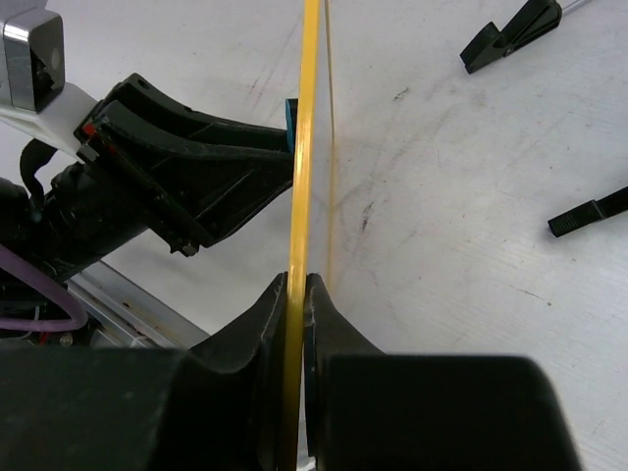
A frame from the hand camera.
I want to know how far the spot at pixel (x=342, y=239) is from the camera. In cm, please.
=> Roughly 33.3 centimeters from the viewpoint.
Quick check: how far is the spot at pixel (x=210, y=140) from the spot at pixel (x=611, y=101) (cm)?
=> Looks like 28.1 centimeters.
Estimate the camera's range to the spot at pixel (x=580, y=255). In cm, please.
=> Depth: 26.2 centimeters.
